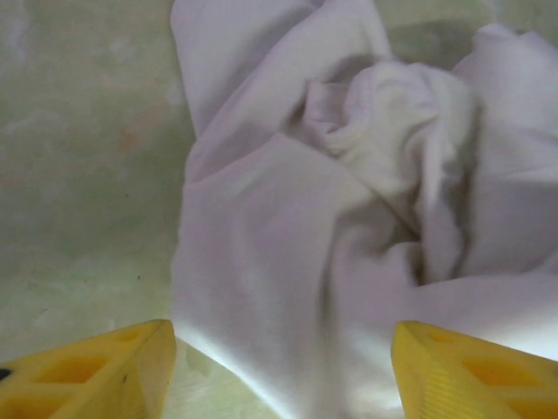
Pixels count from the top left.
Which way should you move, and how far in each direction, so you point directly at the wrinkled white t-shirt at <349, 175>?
right by 3.0 centimeters / up by 0.8 centimeters
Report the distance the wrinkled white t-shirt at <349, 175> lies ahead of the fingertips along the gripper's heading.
approximately 8.0 centimeters
